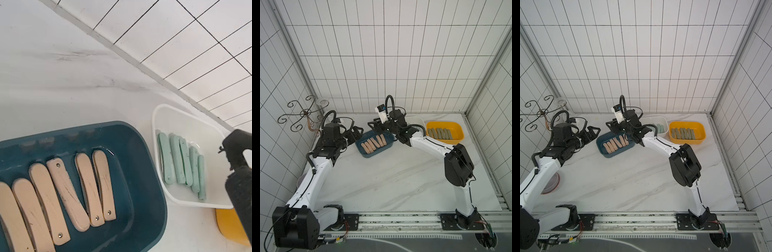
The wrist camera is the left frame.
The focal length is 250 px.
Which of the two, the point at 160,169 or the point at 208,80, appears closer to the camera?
the point at 160,169

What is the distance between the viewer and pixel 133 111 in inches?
18.94

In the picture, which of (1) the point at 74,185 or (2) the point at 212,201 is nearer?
(1) the point at 74,185

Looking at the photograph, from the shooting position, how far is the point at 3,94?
31.7cm

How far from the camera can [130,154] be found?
38.0 cm

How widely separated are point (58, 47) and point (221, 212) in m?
0.451

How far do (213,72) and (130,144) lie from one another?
0.336 m

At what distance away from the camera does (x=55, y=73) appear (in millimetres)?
386

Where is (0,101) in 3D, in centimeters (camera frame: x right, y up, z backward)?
(-16.1, 2.9, -31.2)

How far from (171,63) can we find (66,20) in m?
0.254

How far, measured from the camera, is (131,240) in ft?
1.184

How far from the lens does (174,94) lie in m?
0.603

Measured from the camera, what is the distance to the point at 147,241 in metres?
0.347

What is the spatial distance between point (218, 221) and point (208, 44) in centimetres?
35.5

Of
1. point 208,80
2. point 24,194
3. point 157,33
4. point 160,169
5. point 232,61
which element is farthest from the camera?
point 208,80

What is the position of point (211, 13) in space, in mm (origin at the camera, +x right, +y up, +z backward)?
(156, 191, -476)

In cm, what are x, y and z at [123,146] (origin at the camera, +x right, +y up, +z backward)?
(-0.3, -3.0, -37.5)

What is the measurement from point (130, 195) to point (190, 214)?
175mm

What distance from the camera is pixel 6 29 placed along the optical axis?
1.153ft

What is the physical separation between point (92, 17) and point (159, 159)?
28.3cm

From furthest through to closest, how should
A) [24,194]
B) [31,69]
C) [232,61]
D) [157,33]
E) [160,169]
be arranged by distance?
[232,61]
[157,33]
[160,169]
[31,69]
[24,194]

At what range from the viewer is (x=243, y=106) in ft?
2.327
